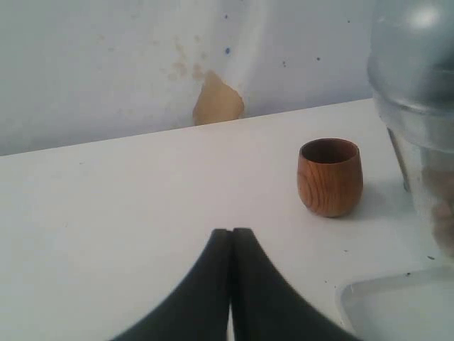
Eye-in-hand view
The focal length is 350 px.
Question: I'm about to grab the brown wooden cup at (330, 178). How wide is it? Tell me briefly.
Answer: It's about 7.1 cm across.

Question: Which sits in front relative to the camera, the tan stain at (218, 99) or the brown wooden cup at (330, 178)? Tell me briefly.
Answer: It's the brown wooden cup.

